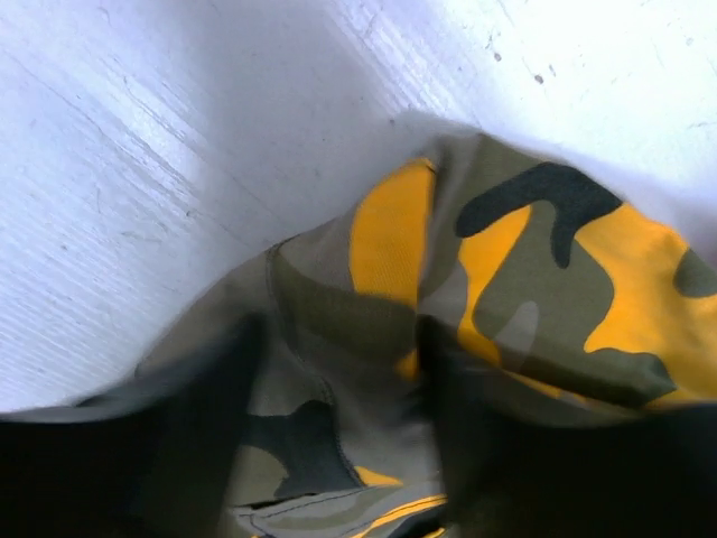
- Say the depth of the point at x=465, y=109. Round it. Tell me briefly.
- Measured from the camera, the point at x=465, y=109 is 5in away.
- Estimate the distance between the camera and the point at x=678, y=233. Round it. Tell me briefly.
- From the lens, the point at x=678, y=233 is about 6in away.
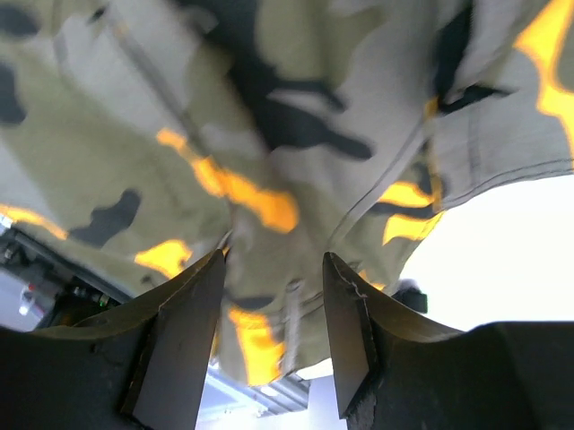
- Say the depth of the point at x=483, y=207. Round it. Tell me briefly.
- Measured from the camera, the point at x=483, y=207 is 8in away.
- Estimate the distance between the camera and the point at x=384, y=51. Round it. Tell me briefly.
- From the lens, the point at x=384, y=51 is about 6in away.
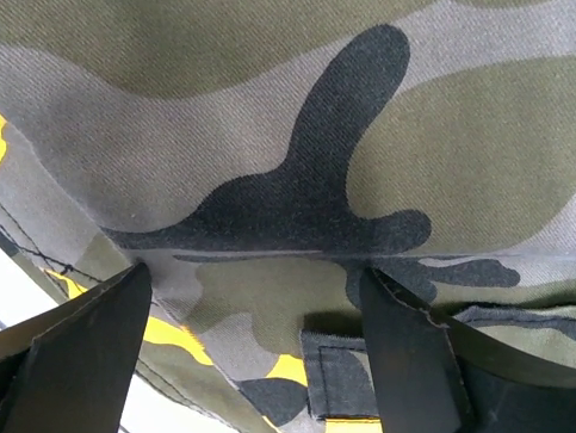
- Say the depth of the point at x=50, y=342. Round it. Tell me briefly.
- Measured from the camera, the point at x=50, y=342 is 3in away.
- Estimate the distance between the camera and the point at x=573, y=241. Round it. Tell me briefly.
- From the lens, the point at x=573, y=241 is about 5in away.
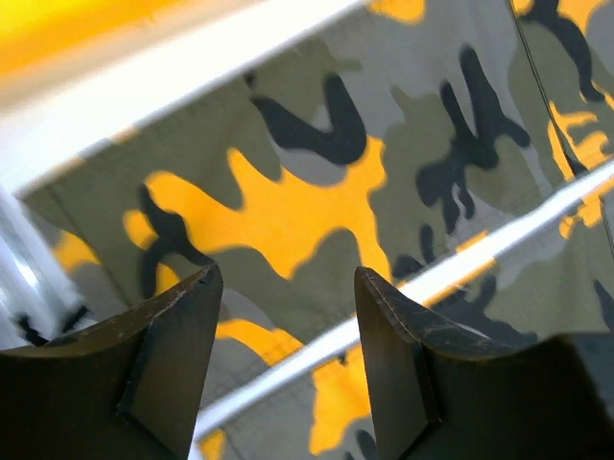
- Say the depth of the point at x=156, y=392. Round it. Tell me briefly.
- Measured from the camera, the point at x=156, y=392 is 3in away.
- Estimate the distance between the camera and the point at x=49, y=255. Round it. Tell me briefly.
- From the lens, the point at x=49, y=255 is about 9in away.
